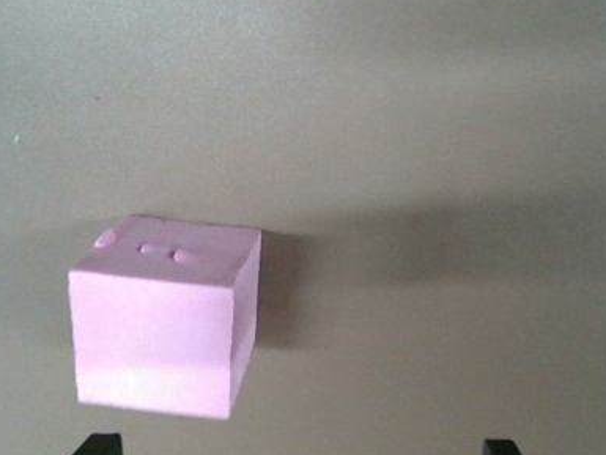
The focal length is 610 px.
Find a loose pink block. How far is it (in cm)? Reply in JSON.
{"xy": [164, 320], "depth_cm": 23.0}
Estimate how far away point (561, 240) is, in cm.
27.1
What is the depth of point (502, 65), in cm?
24.5
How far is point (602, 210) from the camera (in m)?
0.265
